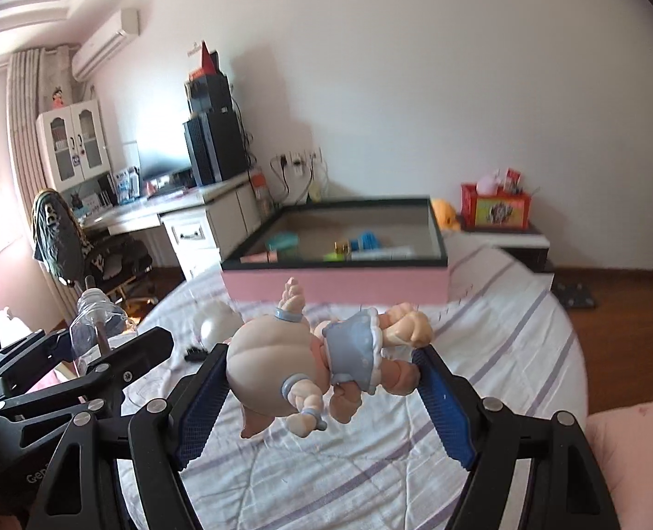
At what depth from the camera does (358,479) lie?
14.9 cm

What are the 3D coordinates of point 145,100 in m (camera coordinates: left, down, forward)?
(1.288, -1.201, 1.485)

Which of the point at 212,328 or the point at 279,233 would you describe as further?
the point at 279,233

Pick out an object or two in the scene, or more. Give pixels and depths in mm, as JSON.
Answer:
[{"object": "red box", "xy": [496, 209], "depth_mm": 1137}, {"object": "doll", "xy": [314, 361], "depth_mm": 97}]

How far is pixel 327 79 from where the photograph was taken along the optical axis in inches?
48.85

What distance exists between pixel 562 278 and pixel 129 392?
2016 millimetres

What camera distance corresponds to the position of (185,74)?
4.434ft

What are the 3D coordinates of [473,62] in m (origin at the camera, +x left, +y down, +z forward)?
(-0.730, -1.013, 1.007)

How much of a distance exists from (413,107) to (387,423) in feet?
4.65

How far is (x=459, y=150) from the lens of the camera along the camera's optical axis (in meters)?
1.25

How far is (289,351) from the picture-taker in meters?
0.09

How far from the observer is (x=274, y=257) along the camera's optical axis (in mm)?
372

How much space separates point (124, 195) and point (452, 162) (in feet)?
7.54

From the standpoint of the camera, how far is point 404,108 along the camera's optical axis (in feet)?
4.03

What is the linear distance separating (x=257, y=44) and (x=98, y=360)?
1.71m

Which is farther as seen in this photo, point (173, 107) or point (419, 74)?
point (173, 107)

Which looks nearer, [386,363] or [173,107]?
[386,363]

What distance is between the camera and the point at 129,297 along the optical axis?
5.637 ft
